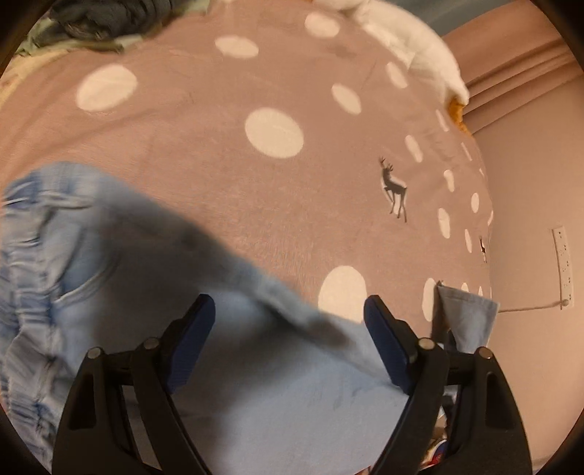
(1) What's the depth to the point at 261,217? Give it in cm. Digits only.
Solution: 19
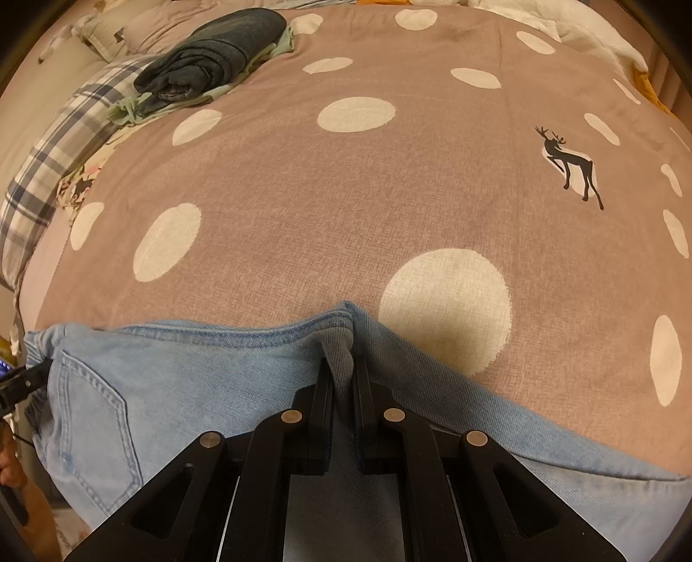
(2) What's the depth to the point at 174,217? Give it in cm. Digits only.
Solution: 17
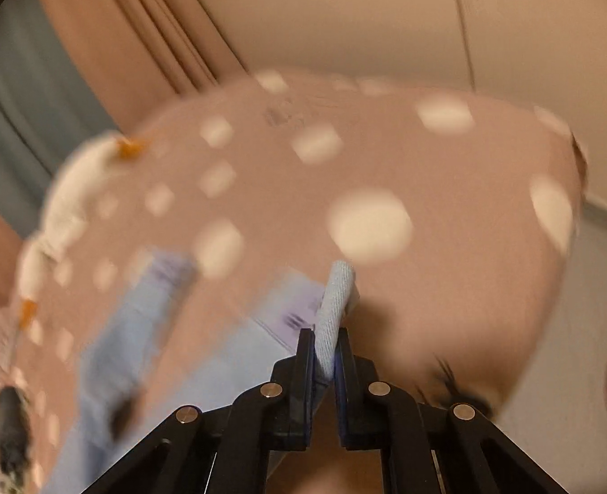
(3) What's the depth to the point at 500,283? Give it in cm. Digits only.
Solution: 16
